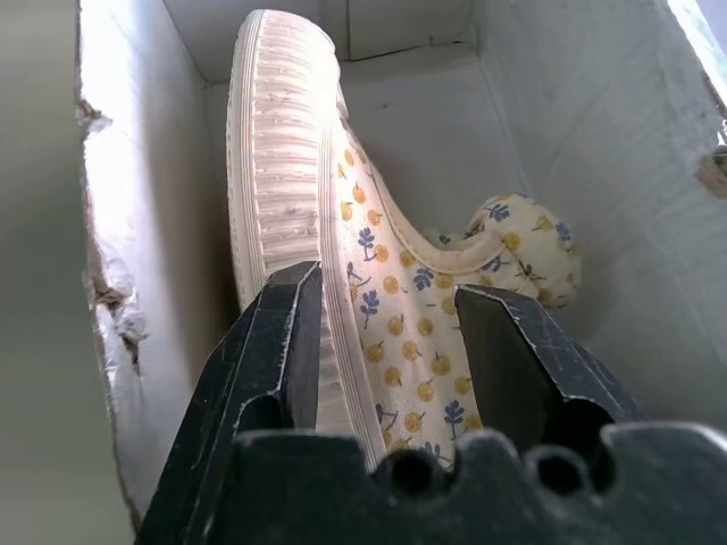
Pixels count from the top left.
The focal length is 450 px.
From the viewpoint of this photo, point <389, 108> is 19.6 centimeters away.
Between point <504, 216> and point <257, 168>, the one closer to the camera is point <257, 168>.
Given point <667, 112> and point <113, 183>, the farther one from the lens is point <667, 112>.
